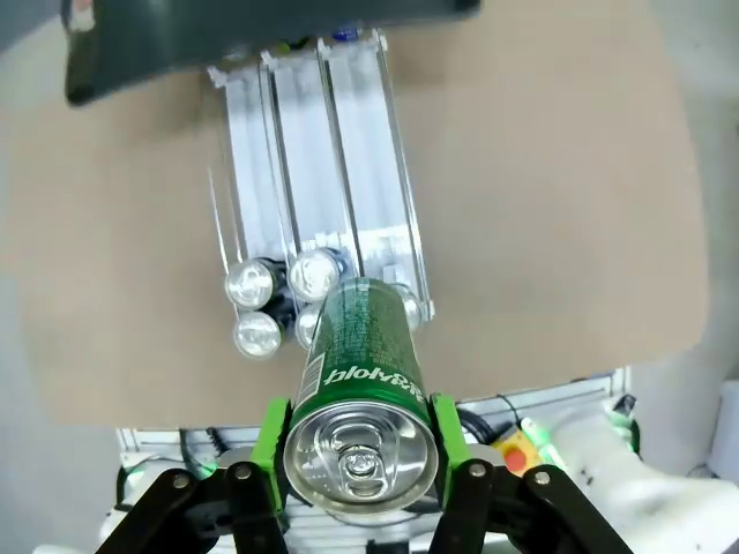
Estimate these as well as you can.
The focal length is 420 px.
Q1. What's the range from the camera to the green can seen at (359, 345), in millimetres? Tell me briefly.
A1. Along the camera's viewing axis, the green can seen at (359, 345) is 153 mm out.

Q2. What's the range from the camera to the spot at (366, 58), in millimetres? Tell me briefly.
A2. Along the camera's viewing axis, the spot at (366, 58) is 508 mm out.

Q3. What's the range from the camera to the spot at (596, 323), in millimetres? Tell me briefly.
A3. Along the camera's viewing axis, the spot at (596, 323) is 544 mm out.

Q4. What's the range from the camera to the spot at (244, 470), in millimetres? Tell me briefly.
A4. Along the camera's viewing axis, the spot at (244, 470) is 95 mm out.

